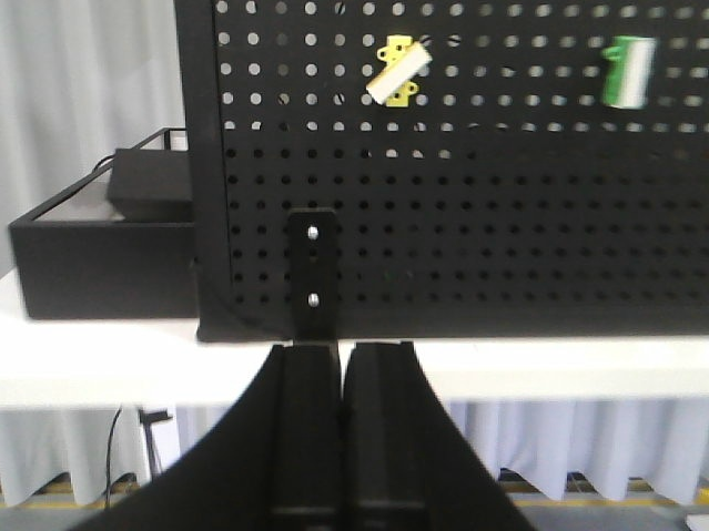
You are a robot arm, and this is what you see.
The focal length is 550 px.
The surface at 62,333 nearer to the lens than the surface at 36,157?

Yes.

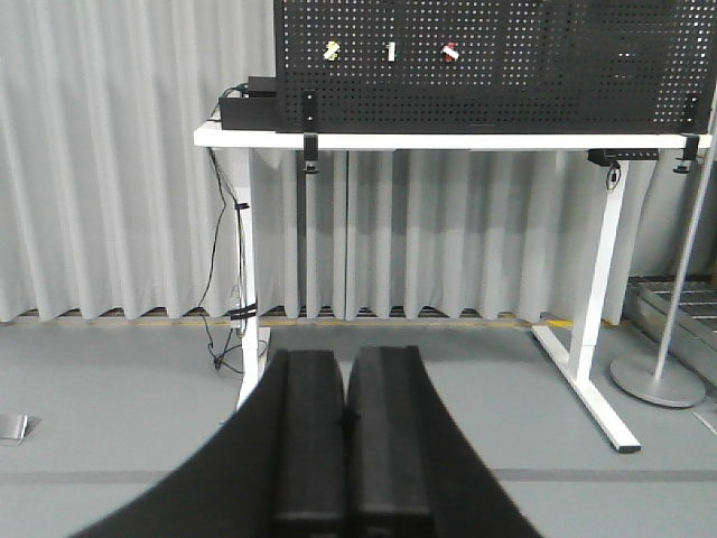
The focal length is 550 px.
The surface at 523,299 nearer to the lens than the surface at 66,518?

No.

